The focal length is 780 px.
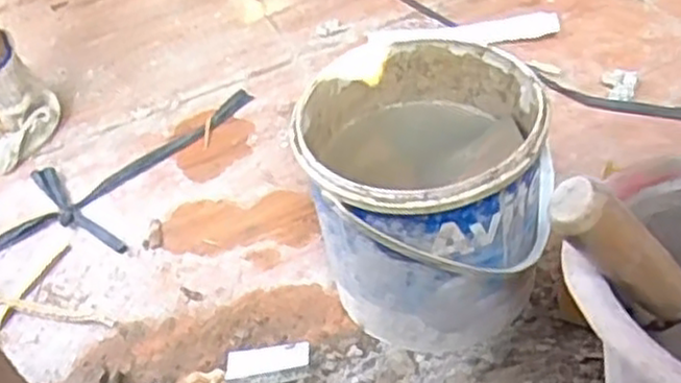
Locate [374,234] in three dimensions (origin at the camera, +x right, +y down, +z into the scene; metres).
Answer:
(0.024, 0.029, 0.536)

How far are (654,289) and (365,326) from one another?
0.928 ft

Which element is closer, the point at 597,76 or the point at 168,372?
the point at 168,372

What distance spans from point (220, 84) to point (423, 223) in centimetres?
42.2

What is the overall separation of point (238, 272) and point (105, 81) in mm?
323

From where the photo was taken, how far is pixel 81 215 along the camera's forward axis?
2.510ft

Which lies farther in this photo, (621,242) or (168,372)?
(168,372)

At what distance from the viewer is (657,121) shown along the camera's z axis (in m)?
0.753

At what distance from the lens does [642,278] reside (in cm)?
39.9

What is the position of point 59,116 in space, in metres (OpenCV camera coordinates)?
(-0.306, -0.082, 0.856)

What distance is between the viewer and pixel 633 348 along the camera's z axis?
14.46 inches

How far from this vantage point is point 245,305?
2.246 feet

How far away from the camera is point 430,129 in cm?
65.5

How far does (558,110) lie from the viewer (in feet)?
2.576

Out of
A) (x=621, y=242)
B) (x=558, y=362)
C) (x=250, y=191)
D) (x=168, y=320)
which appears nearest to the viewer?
(x=621, y=242)

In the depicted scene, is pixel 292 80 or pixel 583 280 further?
pixel 292 80

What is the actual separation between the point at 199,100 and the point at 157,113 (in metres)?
0.047

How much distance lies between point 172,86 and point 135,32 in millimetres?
110

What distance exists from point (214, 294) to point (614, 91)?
0.443 m

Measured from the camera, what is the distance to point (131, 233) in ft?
2.456

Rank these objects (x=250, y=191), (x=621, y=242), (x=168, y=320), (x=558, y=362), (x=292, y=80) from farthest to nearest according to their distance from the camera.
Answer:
1. (x=292, y=80)
2. (x=250, y=191)
3. (x=168, y=320)
4. (x=558, y=362)
5. (x=621, y=242)

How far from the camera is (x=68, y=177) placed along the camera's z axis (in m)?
0.803

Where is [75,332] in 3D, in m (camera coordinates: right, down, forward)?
(-0.230, 0.122, 0.683)
